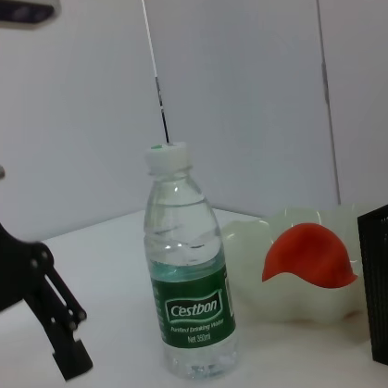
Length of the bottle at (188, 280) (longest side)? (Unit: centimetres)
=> The estimated length of the bottle at (188, 280) is 17.7cm.
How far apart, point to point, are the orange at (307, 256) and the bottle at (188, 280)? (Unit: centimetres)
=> The bottle at (188, 280) lies at a distance from the orange at (307, 256) of about 14.2cm.
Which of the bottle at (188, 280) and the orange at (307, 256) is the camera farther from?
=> Of the bottle at (188, 280) and the orange at (307, 256), the more remote from the camera is the orange.
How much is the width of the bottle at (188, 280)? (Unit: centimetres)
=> The bottle at (188, 280) measures 5.7cm across.
